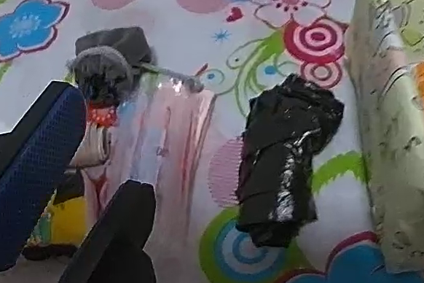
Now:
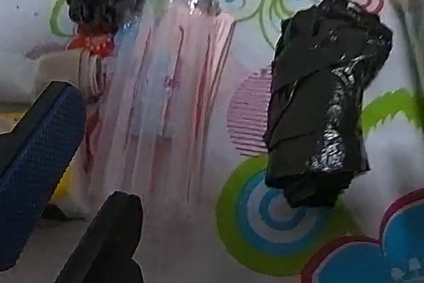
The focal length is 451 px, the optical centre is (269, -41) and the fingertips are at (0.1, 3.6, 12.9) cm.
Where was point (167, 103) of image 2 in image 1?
[158, 168]
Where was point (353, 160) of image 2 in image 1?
[301, 212]
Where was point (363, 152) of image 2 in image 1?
[312, 206]
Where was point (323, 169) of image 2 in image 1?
[277, 219]
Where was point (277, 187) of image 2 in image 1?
[246, 231]
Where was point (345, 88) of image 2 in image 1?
[295, 157]
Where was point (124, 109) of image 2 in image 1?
[126, 172]
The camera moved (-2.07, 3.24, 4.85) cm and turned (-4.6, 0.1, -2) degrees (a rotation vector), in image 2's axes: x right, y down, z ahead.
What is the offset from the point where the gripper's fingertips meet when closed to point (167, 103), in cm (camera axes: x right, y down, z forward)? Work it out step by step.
Match in image 1: (158, 168)
Lens distortion: too large to triangulate
Depth by eye ~ 17.9 cm
Right of the camera ~ -4.3 cm
Down from the camera ~ 6.1 cm
From the fingertips = (right, down, depth) - fingertips = (-4.3, 6.1, 17.9) - (0.1, 3.6, 12.9) = (-4.4, 2.5, 5.0) cm
Would closing now pinch that exact spot? no
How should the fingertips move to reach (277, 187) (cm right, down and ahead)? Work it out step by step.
Match in image 1: (246, 231)
Lens distortion: too large to triangulate
Depth by eye ~ 16.4 cm
Right of the camera ~ 0.3 cm
Down from the camera ~ 9.1 cm
From the fingertips = (right, down, depth) - fingertips = (0.3, 9.1, 16.4) - (0.1, 3.6, 12.9) = (0.2, 5.5, 3.5) cm
Would closing now pinch that exact spot? no
